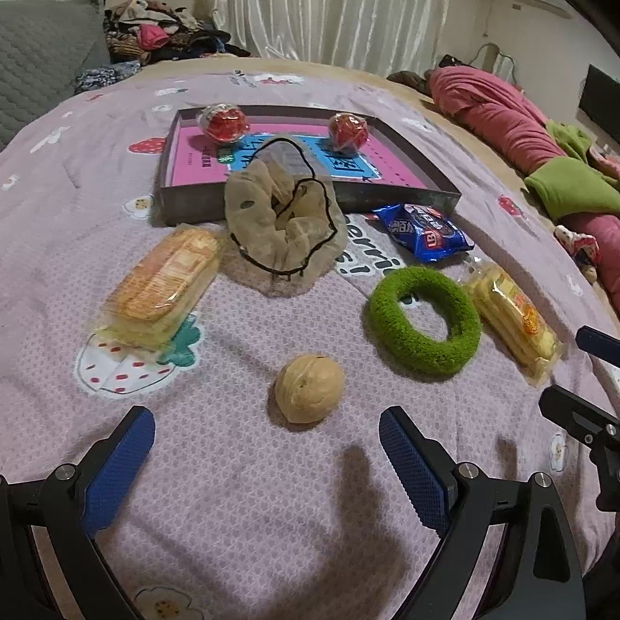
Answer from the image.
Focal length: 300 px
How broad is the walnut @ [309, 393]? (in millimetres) Looks like 34 mm.
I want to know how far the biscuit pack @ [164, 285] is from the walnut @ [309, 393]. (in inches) Approximately 3.6 in.
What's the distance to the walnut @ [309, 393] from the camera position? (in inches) About 5.1 in from the camera.
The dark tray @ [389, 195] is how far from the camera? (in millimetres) 237 mm from the camera.
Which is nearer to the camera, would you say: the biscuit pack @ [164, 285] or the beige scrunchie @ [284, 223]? Pretty sure it's the biscuit pack.
